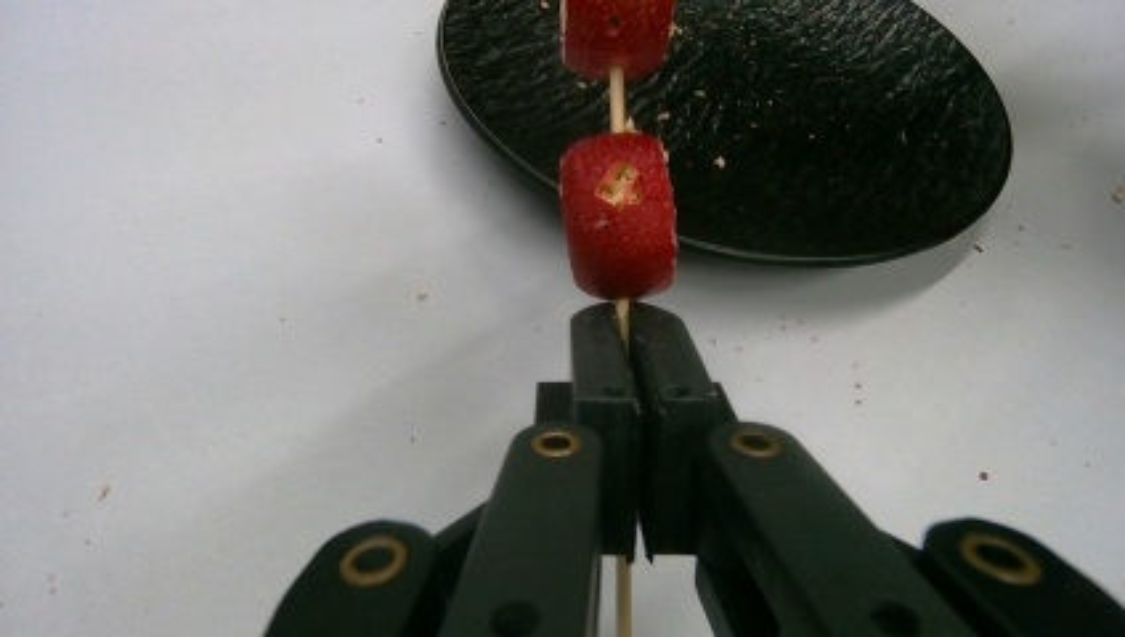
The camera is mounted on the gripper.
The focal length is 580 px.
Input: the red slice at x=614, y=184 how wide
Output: Roughly 0.6 inches
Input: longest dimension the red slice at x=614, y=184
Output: Roughly 1.0 inches
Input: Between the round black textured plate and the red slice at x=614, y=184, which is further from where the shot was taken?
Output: The round black textured plate
